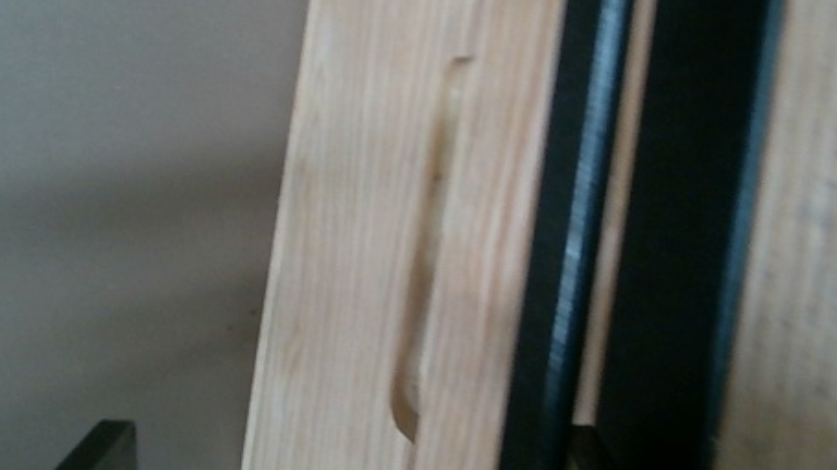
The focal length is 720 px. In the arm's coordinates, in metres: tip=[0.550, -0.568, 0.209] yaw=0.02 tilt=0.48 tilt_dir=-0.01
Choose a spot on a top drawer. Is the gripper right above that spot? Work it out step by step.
Top drawer: at (373, 87)
Going straight down, the gripper lands at: (168, 211)
Offset right in the picture ≈ 0.064 m
Offset up in the picture ≈ 0.062 m
Picture right, in the arm's axes = (cos(yaw), sin(yaw)) = (cos(0.02), sin(0.02)) = (1.000, 0.020)
Picture up, in the arm's axes = (-sin(yaw), cos(yaw)) = (-0.020, 1.000)
Move = offset right × picture right + offset up × picture up = 0.064 × (1.000, 0.020) + 0.062 × (-0.020, 1.000) = (0.063, 0.063) m
Goal = tip + move = (0.550, -0.568) + (0.063, 0.063) = (0.613, -0.505) m
Length of the move = √(0.063² + 0.063²) = 0.089 m
Lined up (within 0.02 m)? 0.089 ≥ 0.02, so no
